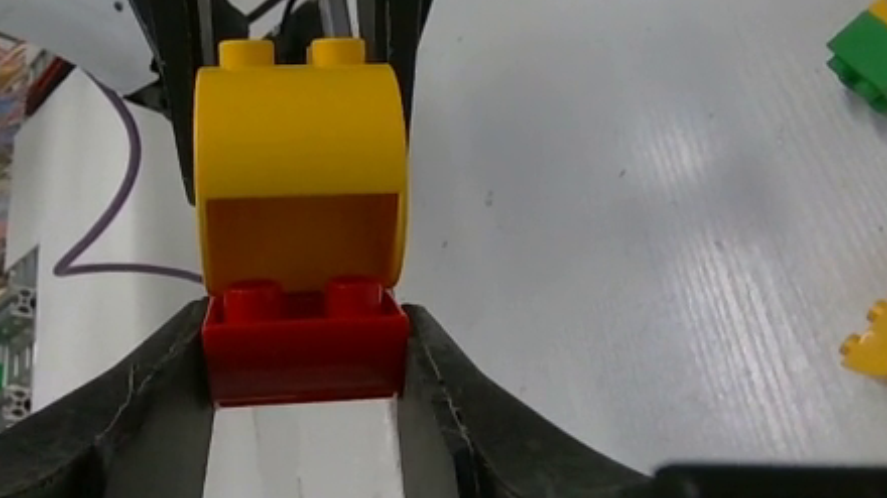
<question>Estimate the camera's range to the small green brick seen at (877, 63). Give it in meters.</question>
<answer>0.31 meters</answer>
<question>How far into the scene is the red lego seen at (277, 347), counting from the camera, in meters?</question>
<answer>0.12 meters</answer>
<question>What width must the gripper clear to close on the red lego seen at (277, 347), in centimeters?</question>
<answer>2 centimeters</answer>
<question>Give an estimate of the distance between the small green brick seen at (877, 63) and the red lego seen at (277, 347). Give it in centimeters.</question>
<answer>30 centimeters</answer>
